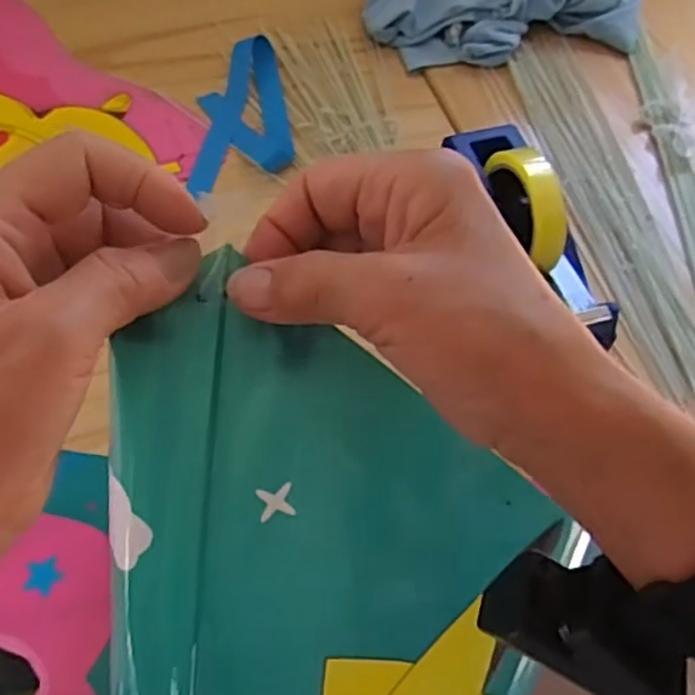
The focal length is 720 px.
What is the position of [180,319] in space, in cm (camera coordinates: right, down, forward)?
(-5.9, -1.0, 24.6)

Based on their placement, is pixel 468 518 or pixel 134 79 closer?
pixel 468 518

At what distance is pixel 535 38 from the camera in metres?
0.81

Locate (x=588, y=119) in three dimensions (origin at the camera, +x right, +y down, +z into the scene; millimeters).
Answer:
(239, -227, 733)

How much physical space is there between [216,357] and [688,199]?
585mm

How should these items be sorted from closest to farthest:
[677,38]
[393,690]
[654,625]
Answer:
[654,625] → [393,690] → [677,38]

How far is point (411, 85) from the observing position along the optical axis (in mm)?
748

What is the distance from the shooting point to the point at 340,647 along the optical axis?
11.67 inches

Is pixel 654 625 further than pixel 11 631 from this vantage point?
No

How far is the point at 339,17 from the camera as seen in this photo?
30.87 inches

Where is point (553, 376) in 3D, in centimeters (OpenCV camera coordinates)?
(5.7, 0.8, 20.5)

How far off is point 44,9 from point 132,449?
69.7 centimetres

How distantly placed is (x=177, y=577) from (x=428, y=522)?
111mm

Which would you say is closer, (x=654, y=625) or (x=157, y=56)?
(x=654, y=625)

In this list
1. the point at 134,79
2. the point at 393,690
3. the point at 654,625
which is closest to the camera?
the point at 654,625

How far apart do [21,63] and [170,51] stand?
0.16 meters

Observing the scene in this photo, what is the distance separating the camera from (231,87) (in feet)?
2.38

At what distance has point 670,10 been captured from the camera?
857 millimetres

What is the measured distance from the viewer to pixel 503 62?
0.76 m

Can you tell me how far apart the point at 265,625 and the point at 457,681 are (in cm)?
9.5

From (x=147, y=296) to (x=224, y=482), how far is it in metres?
0.07

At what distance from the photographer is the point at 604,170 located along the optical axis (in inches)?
27.52

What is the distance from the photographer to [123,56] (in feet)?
2.44
